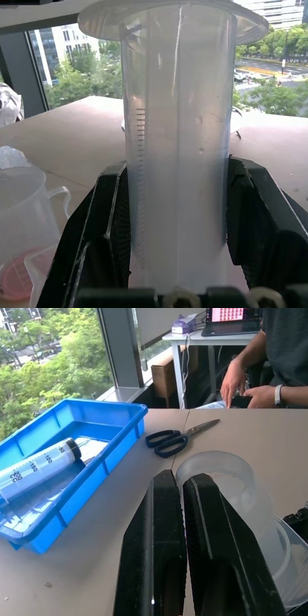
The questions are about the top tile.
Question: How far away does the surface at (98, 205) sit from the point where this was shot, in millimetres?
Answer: I'd estimate 67 mm.

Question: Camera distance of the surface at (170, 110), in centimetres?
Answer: It's roughly 7.5 cm from the lens.

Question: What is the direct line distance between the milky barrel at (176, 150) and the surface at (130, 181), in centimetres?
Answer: ~1.8 cm

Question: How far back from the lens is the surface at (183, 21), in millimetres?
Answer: I'd say 70 mm.

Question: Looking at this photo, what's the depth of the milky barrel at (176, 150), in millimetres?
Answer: Roughly 77 mm.

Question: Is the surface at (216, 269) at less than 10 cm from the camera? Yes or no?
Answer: yes

